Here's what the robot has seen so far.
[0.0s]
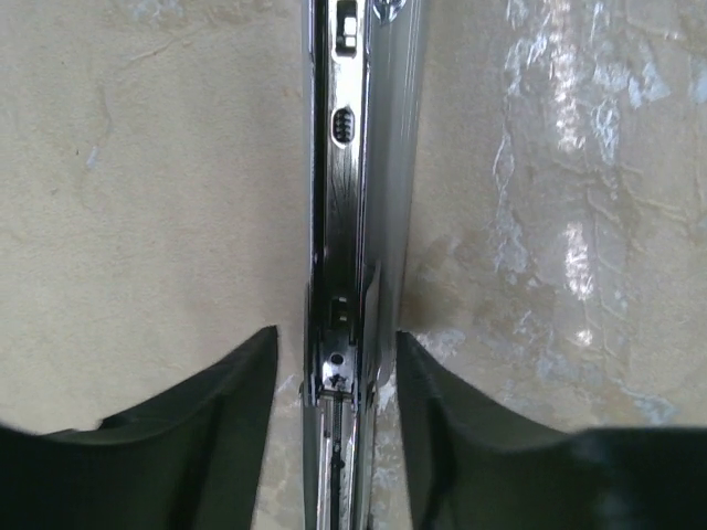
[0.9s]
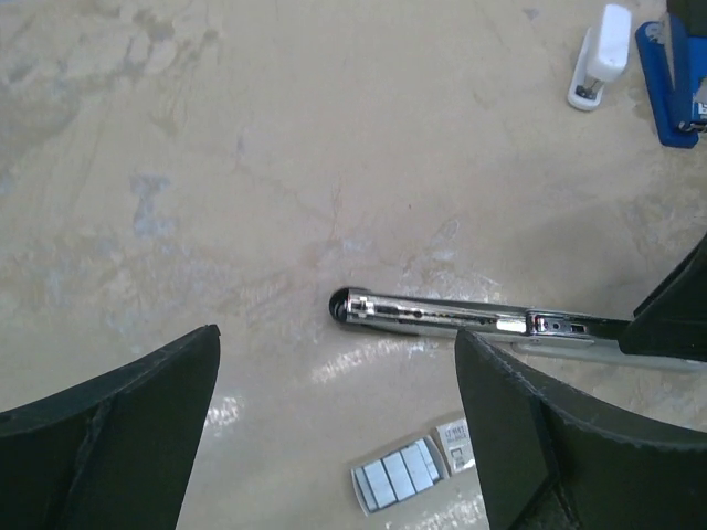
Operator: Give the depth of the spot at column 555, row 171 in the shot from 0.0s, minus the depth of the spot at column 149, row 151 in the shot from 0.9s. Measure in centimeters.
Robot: -22.4 centimeters
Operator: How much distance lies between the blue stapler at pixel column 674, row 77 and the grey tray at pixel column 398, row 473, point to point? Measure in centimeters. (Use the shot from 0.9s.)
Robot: 41.9 centimeters
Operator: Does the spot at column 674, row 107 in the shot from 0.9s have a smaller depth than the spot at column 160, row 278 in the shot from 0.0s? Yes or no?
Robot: No
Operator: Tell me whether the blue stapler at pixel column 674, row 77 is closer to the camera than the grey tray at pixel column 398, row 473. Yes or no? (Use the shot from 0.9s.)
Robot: No
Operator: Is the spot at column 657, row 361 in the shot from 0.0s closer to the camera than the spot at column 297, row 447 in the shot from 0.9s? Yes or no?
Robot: Yes
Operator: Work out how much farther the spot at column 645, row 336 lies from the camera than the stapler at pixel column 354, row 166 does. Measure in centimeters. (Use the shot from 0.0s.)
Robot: 3.1 centimeters
